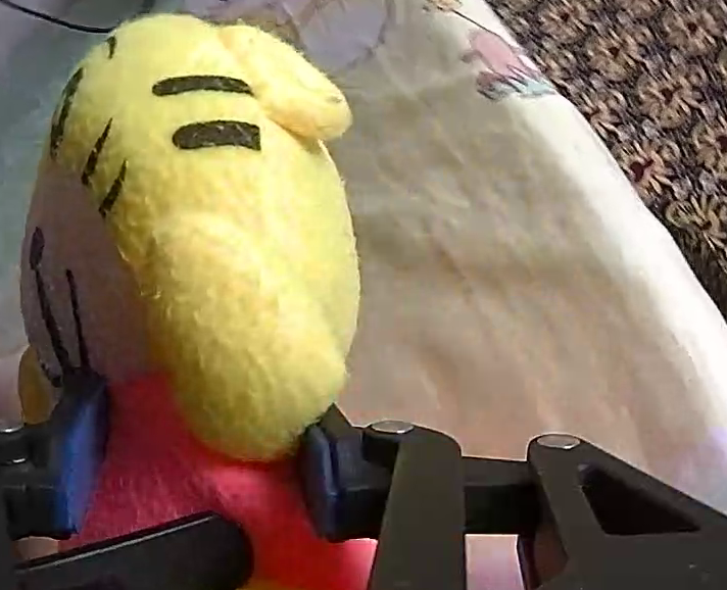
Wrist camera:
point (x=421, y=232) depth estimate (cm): 29.0
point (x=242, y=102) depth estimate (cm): 12.1
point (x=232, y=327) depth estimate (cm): 10.8
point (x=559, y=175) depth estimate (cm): 26.4
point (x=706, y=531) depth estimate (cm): 7.3
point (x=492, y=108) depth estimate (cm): 29.5
